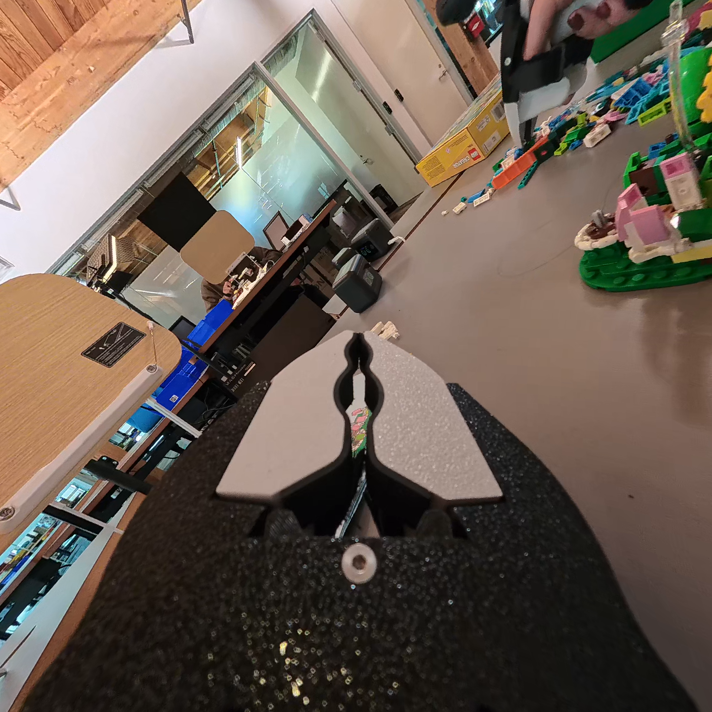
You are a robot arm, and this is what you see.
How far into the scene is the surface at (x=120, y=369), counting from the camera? Around 40.8 cm
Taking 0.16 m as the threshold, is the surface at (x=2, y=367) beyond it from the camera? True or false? True
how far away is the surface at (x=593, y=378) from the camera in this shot Around 14.0 cm
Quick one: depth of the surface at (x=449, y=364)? Around 22.5 cm
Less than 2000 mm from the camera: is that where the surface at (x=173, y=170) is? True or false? False
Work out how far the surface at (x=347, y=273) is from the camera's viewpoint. Around 42.9 cm
